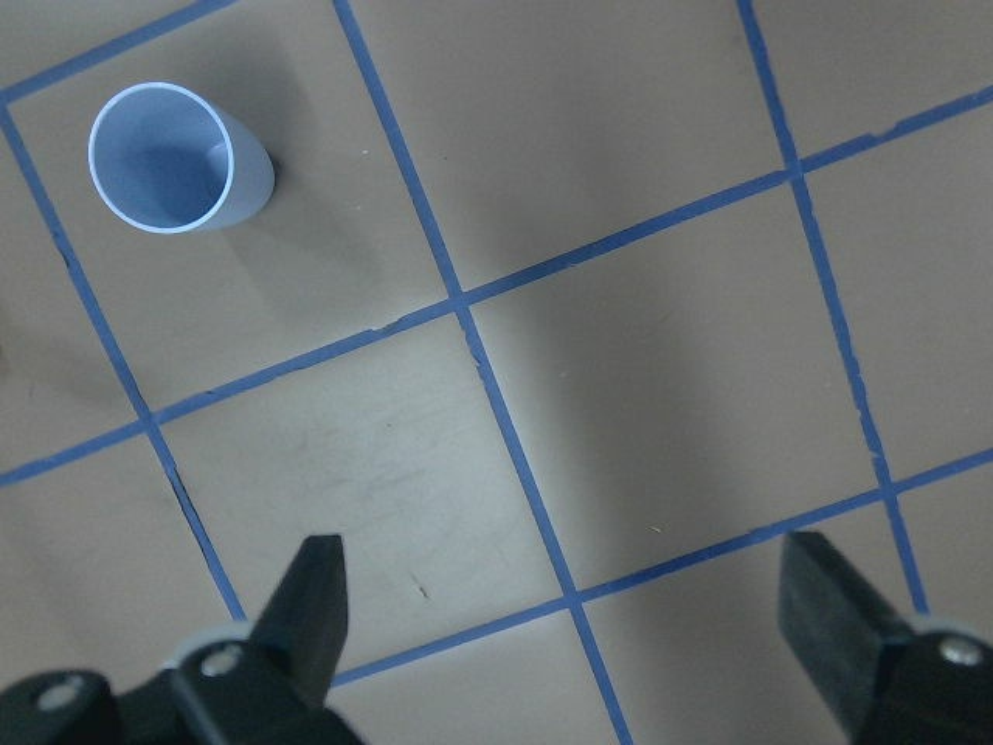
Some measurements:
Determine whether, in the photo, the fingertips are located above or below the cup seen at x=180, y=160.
Below
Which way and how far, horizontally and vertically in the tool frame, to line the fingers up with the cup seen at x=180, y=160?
Left by 23.3 centimetres and up by 10.7 centimetres
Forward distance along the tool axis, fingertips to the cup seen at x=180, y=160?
33.6 centimetres
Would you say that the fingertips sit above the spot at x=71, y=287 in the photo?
No
